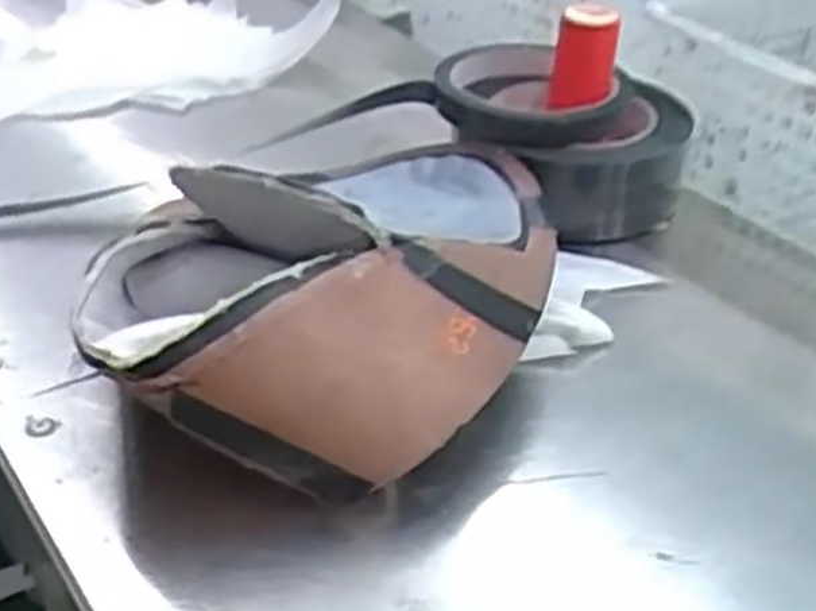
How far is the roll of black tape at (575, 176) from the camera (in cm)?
58.5
